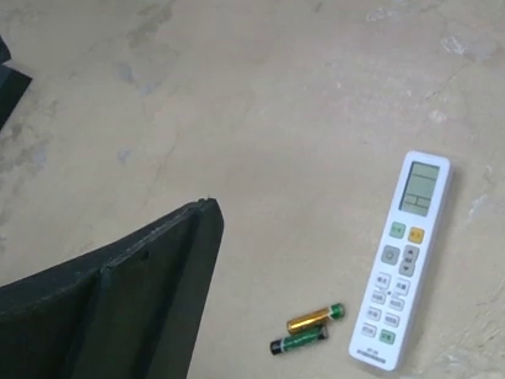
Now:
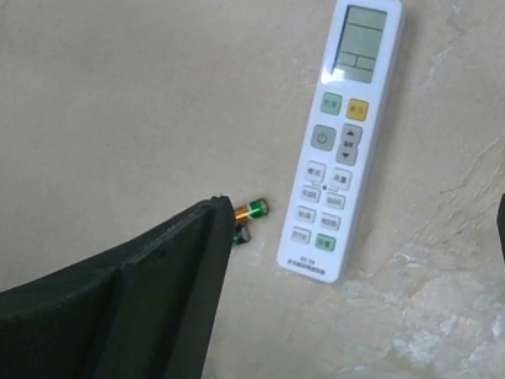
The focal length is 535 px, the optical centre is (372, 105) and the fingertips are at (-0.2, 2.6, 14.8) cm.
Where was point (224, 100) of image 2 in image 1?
[318, 227]
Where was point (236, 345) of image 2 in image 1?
out of view
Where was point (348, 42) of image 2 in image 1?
[411, 187]
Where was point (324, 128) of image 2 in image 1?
[392, 248]
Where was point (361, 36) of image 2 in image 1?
[421, 183]
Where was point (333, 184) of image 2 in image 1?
[396, 291]
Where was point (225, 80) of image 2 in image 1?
[320, 213]
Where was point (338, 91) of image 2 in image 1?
[403, 221]
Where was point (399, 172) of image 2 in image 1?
[446, 288]
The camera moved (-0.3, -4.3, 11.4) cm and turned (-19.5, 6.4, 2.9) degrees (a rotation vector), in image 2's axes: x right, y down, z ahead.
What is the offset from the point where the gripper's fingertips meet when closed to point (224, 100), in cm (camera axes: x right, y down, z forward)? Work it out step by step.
In image 1: (318, 227)
Lens distortion: small
With the camera's turn undone = (318, 227) rotated by (19.5, -6.4, -2.9) degrees = (259, 47)
Shift in y = 47 - 100 = -53 px
Pixels from centre = 47 - 105 = -58 px
Depth = (focal length * move down - pixels from centre * move ahead) / shift = (535 * (-4.3) - (-58) * 11.4) / (-53) = (-2300.5 - (-661.2)) / (-53) = -1639.3 / (-53) = 30.9 cm
Right of the camera = (x - centre x) * depth / focal length = (224 - 372) * 30.9 / 535 = -8.5 cm
Down from the camera = (y - centre y) * depth / focal length = (100 - 105) * 30.9 / 535 = -0.3 cm
Offset = (right, down, depth) - fingertips = (-8.5, -0.3, 30.9) - (-0.2, 2.6, 14.8) = (-8.3, -2.9, 16.1) cm
Between the fingers? no
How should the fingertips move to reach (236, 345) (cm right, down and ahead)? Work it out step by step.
In image 1: out of view, so can't triangulate
Depth by eye ~ 30.2 cm
Right of the camera = (x - centre x) * depth / focal length = (236 - 372) * 30.2 / 535 = -7.7 cm
Down from the camera = (y - centre y) * depth / focal length = (345 - 105) * 30.2 / 535 = 13.5 cm
Offset = (right, down, depth) - fingertips = (-7.7, 13.5, 30.2) - (-0.2, 2.6, 14.8) = (-7.5, 10.9, 15.4) cm
Between the fingers? no
